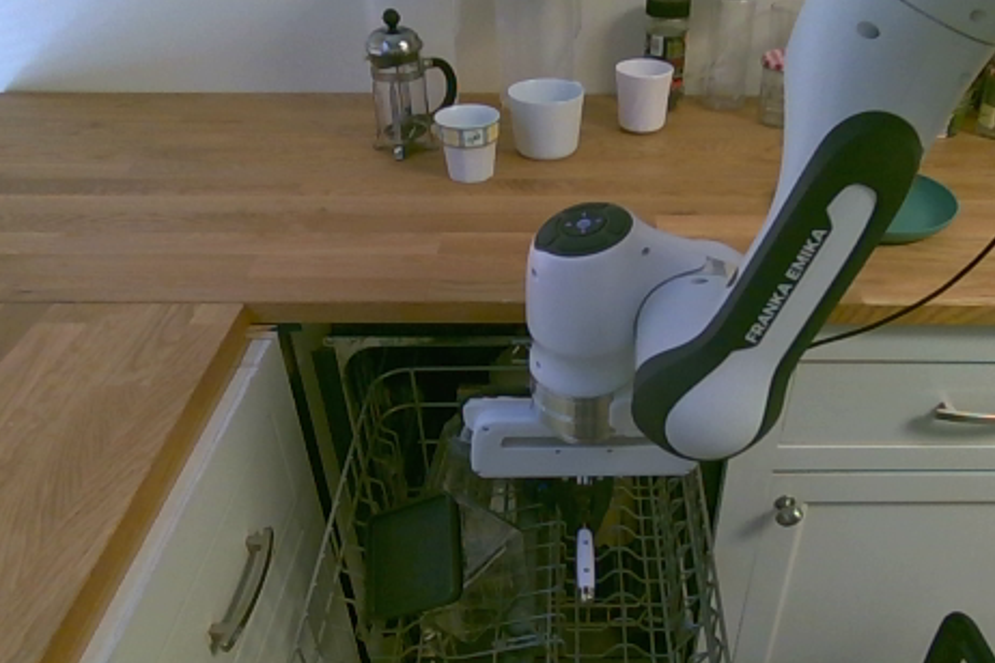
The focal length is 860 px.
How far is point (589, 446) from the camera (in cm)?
73.8
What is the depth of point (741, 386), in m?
0.544
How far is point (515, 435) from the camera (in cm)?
73.3
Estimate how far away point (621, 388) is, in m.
0.672
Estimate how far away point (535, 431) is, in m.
0.725
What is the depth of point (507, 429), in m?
0.723
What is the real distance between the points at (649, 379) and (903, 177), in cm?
19.4
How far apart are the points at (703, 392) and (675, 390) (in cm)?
1.8
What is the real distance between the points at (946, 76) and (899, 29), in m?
0.039
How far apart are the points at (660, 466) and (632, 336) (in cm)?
15.4
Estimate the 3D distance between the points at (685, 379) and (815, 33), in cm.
21.5
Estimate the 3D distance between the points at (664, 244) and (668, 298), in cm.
4.0
